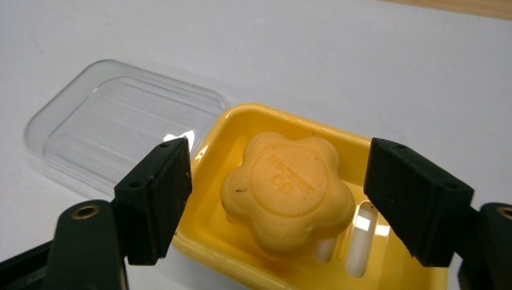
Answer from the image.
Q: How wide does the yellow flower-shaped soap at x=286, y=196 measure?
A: My estimate is 0.055 m.
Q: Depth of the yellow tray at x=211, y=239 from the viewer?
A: It's about 0.133 m away.
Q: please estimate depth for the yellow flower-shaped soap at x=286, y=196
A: Roughly 0.119 m.
